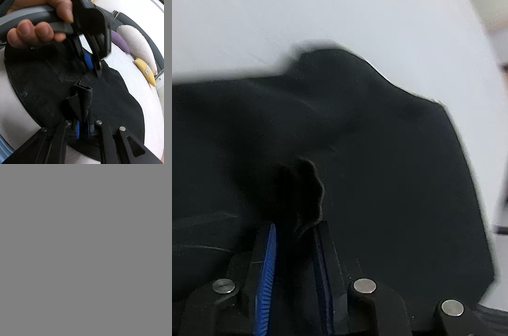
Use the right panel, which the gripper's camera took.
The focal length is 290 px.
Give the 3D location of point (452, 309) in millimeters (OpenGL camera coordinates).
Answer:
(34, -41, -72)

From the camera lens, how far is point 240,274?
84 mm

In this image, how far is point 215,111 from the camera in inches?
4.30

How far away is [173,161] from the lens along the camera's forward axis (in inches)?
3.80

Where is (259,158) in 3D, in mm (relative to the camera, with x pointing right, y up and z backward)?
(-34, 4, -121)

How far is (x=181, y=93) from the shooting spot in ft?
0.331

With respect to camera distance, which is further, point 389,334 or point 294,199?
point 294,199

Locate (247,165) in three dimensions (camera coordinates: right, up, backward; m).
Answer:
(-0.039, 0.001, -0.118)

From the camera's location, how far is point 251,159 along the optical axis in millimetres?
119

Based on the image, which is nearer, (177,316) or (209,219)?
(177,316)

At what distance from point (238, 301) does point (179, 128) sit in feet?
0.230

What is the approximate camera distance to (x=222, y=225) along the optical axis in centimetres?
10.4

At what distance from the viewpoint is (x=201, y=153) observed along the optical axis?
105mm

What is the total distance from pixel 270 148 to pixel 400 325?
9.0cm

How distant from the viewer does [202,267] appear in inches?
3.65

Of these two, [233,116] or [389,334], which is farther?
[233,116]

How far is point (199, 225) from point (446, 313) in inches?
3.52

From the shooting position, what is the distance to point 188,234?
9.3 centimetres

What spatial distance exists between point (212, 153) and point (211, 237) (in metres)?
0.034

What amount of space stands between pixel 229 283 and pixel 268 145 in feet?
0.213
